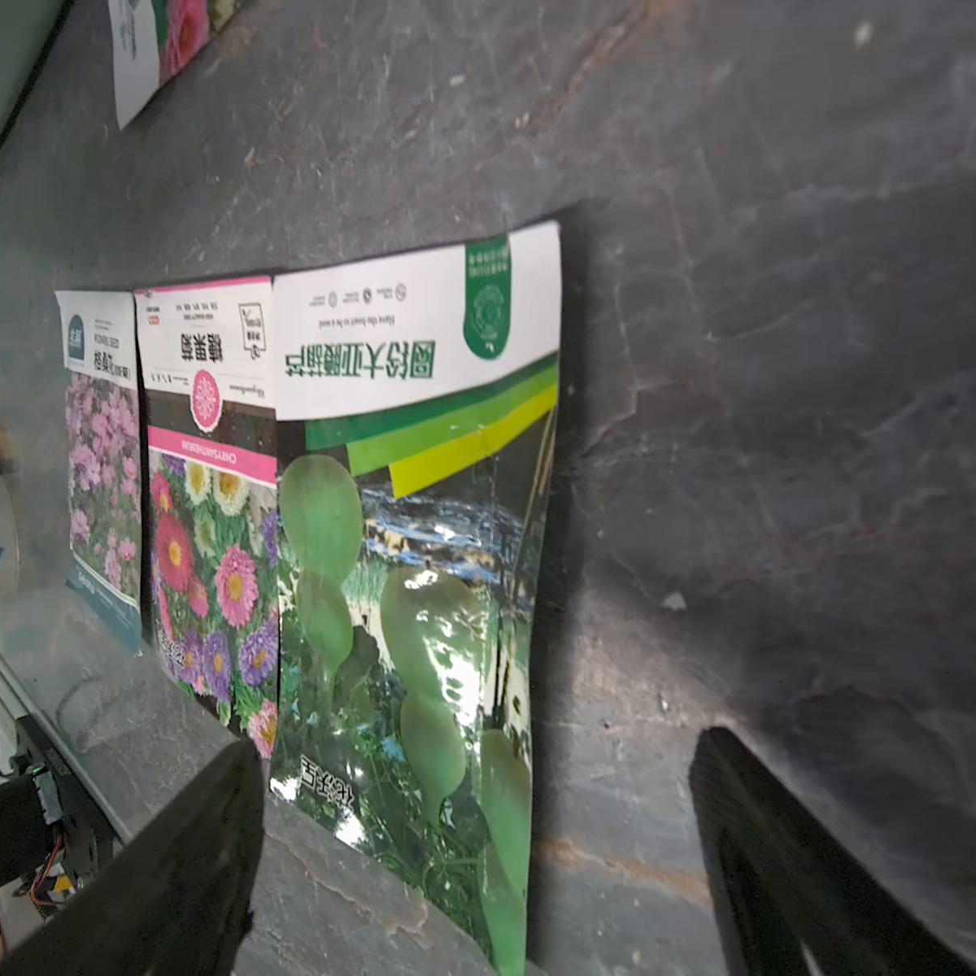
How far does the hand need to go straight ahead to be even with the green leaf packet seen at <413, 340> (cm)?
8.6 cm

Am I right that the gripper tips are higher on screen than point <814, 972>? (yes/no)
yes

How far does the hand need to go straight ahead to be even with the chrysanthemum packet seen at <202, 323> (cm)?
16.1 cm

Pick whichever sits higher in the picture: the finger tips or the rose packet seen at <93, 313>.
the rose packet seen at <93, 313>

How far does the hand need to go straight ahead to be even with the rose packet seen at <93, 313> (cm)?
23.7 cm

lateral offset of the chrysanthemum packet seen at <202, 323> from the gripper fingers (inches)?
left 4.4 in

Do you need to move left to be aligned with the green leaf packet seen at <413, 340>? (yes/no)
yes

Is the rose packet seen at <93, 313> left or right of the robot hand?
left

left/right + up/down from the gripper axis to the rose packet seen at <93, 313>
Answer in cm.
left 20.9 cm, up 2.8 cm

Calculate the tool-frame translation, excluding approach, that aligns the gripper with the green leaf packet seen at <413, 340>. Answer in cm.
left 1.8 cm, up 5.1 cm

